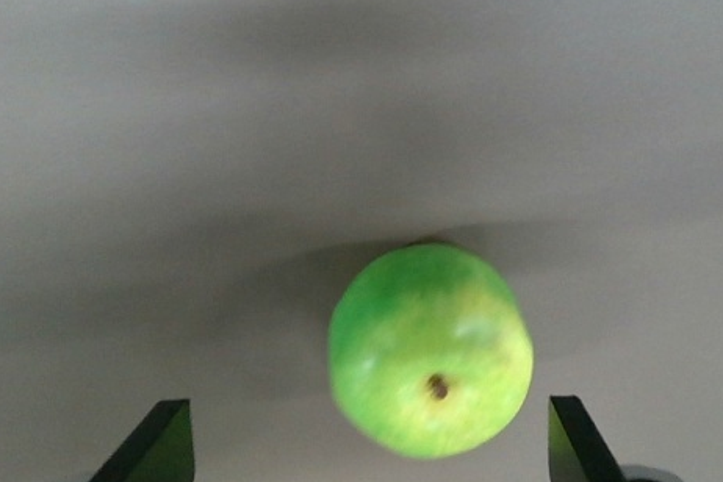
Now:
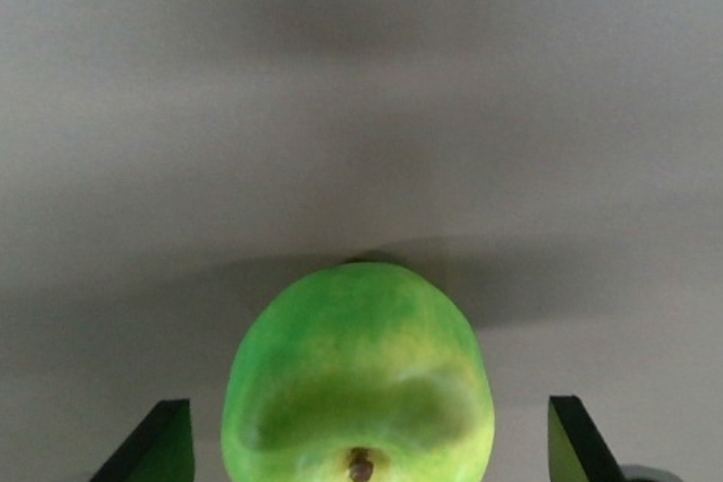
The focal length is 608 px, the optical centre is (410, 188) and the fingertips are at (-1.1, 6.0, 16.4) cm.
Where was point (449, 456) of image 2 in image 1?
[503, 377]
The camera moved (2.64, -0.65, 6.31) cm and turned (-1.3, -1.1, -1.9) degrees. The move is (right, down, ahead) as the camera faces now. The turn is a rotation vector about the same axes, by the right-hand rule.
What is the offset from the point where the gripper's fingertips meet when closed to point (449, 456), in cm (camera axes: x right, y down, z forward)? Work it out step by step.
In image 1: (503, 377)
Lens distortion: small
Without the rotation = (503, 377) rotated by (1.3, 1.1, 1.9) degrees = (508, 366)
Disparity in y = 366 − 456 = -90 px
Pixels from centre = 366 − 188 = 178 px
Depth = (focal length × move down − pixels from centre × move ahead) / disparity = (608 × (-0.65) − 178 × 6.31) / (-90) = (-395.2 − 1123.18) / (-90) = -1518.38 / (-90) = 16.9 cm
Right of the camera = (x − centre x) × depth / focal length = (449 − 410) × 16.9 / 608 = 1.1 cm
Down from the camera = (y − centre y) × depth / focal length = (456 − 188) × 16.9 / 608 = 7.4 cm
Offset = (right, down, depth) − fingertips = (1.1, 7.4, 16.9) − (-1.1, 6.0, 16.4) = (2.2, 1.4, 0.5) cm
If I closed now, would that point be between the fingertips? maybe
